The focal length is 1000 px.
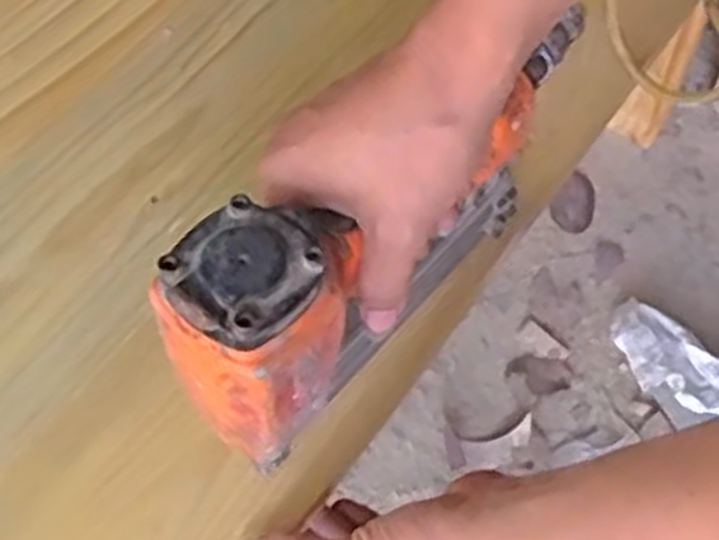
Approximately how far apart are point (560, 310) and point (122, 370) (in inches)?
22.69

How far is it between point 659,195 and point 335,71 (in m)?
0.560

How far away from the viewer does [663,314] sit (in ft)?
3.165

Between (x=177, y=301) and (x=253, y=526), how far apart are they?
0.191m

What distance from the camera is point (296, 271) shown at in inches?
13.84

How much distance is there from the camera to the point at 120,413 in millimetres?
522

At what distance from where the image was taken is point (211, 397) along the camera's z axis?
0.381m

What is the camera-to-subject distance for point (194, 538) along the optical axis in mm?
492

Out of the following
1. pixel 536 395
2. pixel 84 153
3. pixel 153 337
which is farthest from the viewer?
pixel 536 395

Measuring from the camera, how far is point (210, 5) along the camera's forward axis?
0.653 metres

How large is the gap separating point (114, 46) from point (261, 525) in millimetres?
321

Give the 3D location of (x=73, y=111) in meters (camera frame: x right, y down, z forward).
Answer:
(-0.175, -0.098, 0.610)

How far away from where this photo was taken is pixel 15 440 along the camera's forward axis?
51.7cm

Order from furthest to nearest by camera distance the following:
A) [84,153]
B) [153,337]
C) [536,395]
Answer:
[536,395] > [84,153] > [153,337]

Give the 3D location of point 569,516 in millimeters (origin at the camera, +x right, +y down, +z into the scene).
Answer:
(75, 88, 361)

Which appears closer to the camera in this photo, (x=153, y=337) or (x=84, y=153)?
(x=153, y=337)

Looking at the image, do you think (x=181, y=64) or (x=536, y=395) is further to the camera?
(x=536, y=395)

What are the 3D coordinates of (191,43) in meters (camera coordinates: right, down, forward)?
(-0.108, -0.146, 0.640)

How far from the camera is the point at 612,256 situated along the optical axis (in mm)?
1031

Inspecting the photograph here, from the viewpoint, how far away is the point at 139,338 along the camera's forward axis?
0.539m

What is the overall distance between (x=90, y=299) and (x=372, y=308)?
205 millimetres

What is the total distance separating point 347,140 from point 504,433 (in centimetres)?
61.6

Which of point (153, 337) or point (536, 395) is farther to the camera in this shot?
point (536, 395)
